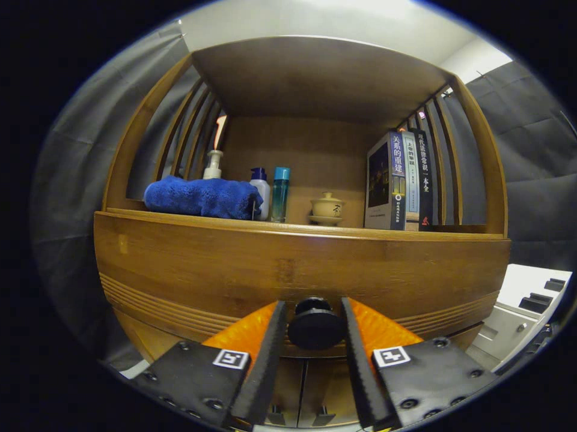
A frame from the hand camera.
Operator: Checking: how far is the point at column 322, row 170 from my camera right now? Reply in plain English.
Robot: The point at column 322, row 170 sits 0.544 m from the camera.
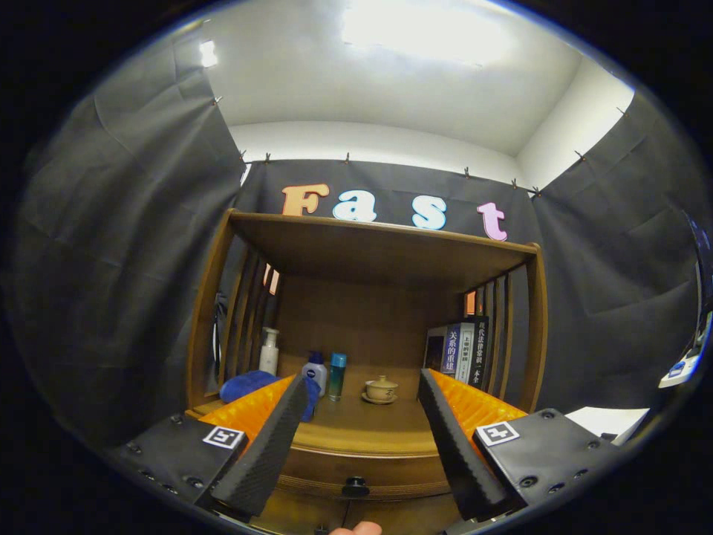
Operator: Checking: how far is the point at column 511, row 192 from my camera right now? Reply in plain English.
Robot: The point at column 511, row 192 sits 1.429 m from the camera.
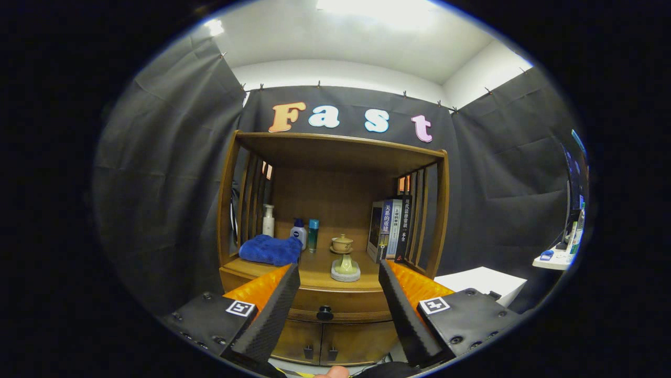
Operator: Checking: how far is the point at column 456, row 221 from my camera right now? Reply in plain English.
Robot: The point at column 456, row 221 sits 1.127 m from the camera.
